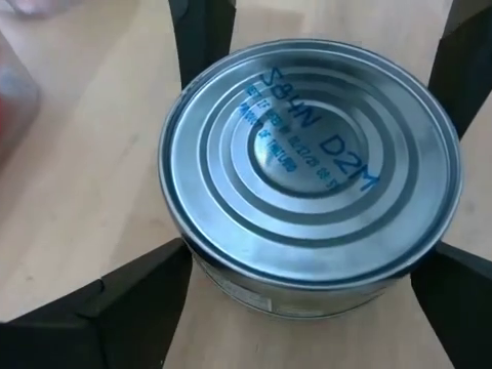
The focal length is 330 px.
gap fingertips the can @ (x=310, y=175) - 3.4 cm
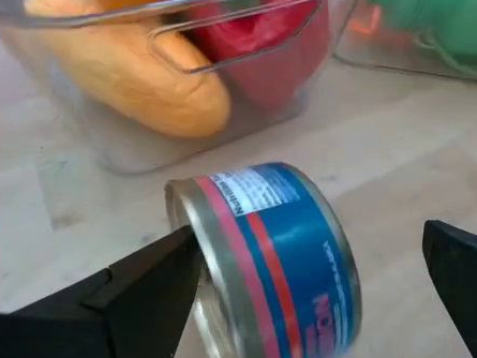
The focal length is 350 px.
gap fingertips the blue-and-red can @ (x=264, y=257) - 2.2 cm
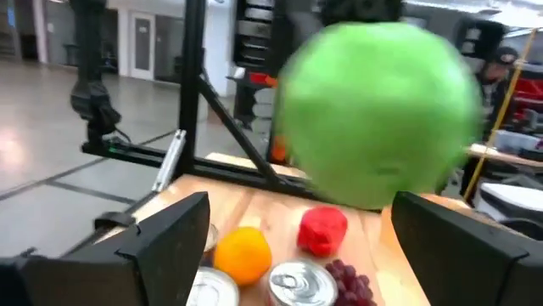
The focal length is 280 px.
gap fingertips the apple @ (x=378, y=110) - 4.6 cm
